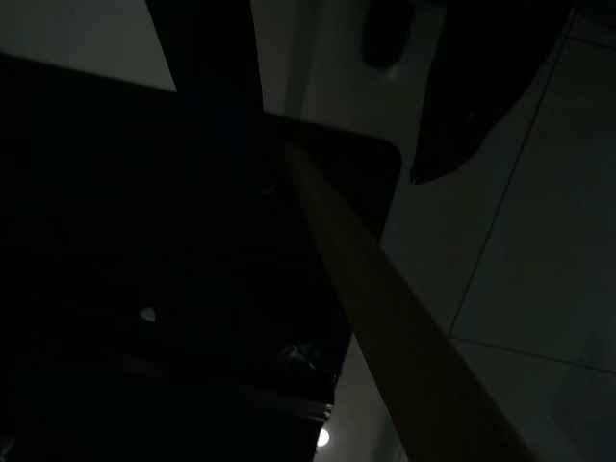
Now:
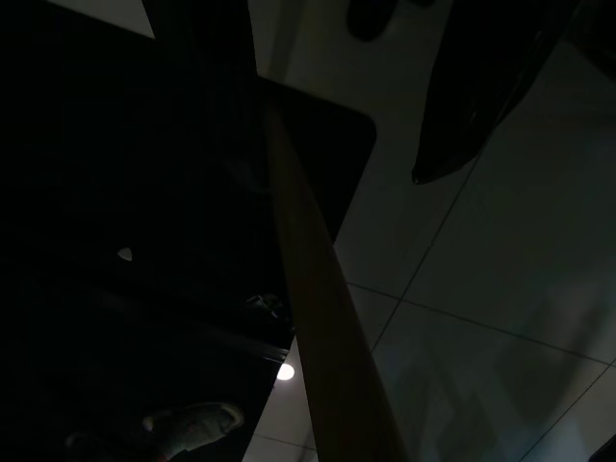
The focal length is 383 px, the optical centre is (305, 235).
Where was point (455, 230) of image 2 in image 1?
[498, 253]
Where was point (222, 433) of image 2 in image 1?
out of view
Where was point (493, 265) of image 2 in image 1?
[546, 287]
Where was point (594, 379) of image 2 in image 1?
out of view
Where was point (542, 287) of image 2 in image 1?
[606, 307]
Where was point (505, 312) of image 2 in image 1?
[568, 340]
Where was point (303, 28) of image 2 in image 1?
[316, 62]
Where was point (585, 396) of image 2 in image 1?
out of view
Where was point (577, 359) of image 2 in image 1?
out of view
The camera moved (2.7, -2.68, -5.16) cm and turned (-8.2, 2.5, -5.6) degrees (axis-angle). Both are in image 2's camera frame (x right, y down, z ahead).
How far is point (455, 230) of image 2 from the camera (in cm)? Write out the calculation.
Same point in image 1: (498, 253)
Lens distortion: small
Corrected for the turn = (498, 253) rotated by (8.2, -2.5, 5.6) degrees = (478, 216)
Shift in x = 478 - 455 = 23 px
Pixels from centre = 478 - 305 = 173 px
Depth = (focal length * move right - pixels from centre * move ahead) / shift = (383 * 2.7 - 173 * (-5.16)) / 23 = (1034.1 - (-892.68)) / 23 = 1926.78 / 23 = 83.8 cm
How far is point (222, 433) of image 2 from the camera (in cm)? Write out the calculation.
Same point in image 1: out of view, so can't triangulate
Estimated depth ~ 100.1 cm
